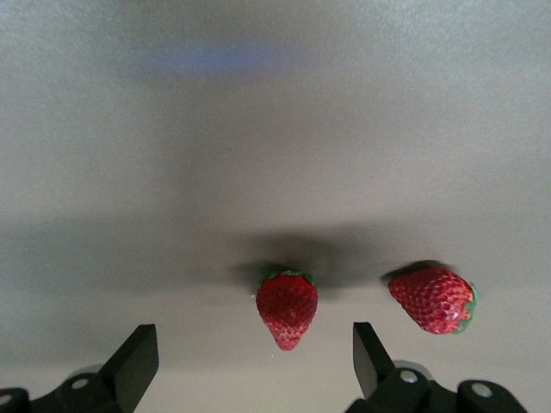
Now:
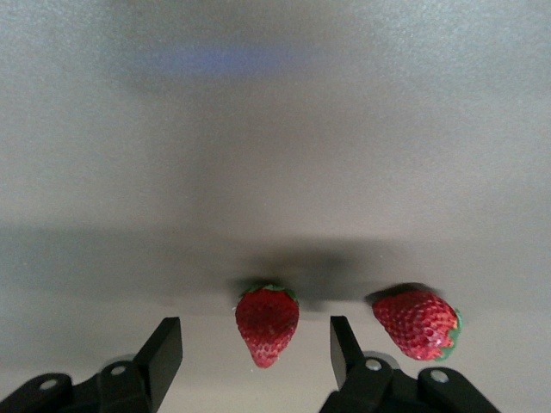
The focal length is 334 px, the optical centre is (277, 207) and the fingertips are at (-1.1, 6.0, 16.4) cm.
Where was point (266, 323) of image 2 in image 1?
[287, 307]
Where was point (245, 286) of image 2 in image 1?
[264, 273]
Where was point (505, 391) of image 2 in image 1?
[520, 359]
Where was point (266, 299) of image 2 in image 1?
[285, 284]
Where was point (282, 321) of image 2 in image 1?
[303, 304]
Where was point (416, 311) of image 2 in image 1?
[432, 286]
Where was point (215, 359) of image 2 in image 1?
[237, 344]
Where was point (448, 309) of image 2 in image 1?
[463, 283]
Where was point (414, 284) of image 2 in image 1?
[428, 261]
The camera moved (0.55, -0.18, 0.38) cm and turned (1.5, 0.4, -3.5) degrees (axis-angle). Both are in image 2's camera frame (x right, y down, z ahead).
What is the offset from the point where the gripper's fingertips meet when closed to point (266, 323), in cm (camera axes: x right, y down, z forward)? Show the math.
In image 1: (287, 307)
Lens distortion: small
Corrected for the turn = (287, 307) rotated by (-1.5, -0.4, 3.5) degrees = (278, 317)
Parallax in x = 278 - 266 = 12 px
Pixels from centre = 278 - 277 = 1 px
Depth = (focal length * move right - pixels from centre * move ahead) / parallax = (334 * 0.55 - 1 * 0.38) / 12 = (183.7 - 0.38) / 12 = 183.32 / 12 = 15.3 cm
Right of the camera = (x - centre x) * depth / focal length = (266 - 277) * 15.3 / 334 = -0.5 cm
Down from the camera = (y - centre y) * depth / focal length = (323 - 207) * 15.3 / 334 = 5.3 cm
From the fingertips = (right, down, depth) - fingertips = (-0.5, 5.3, 15.3) - (-1.1, 6.0, 16.4) = (0.6, -0.7, -1.1) cm
Between the fingers? yes
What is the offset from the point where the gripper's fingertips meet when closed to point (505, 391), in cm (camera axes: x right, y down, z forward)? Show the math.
In image 1: (520, 359)
Lens distortion: small
Corrected for the turn = (520, 359) rotated by (-1.5, -0.4, 3.5) degrees = (510, 384)
Parallax in y = 384 - 391 = -7 px, too small to triangulate
Depth: about 19.9 cm
Right of the camera = (x - centre x) * depth / focal length = (505 - 277) * 19.9 / 334 = 13.6 cm
Down from the camera = (y - centre y) * depth / focal length = (391 - 207) * 19.9 / 334 = 11.0 cm
From the fingertips = (right, down, depth) - fingertips = (13.6, 11.0, 19.9) - (-1.1, 6.0, 16.4) = (14.7, 5.0, 3.5) cm
Between the fingers? no
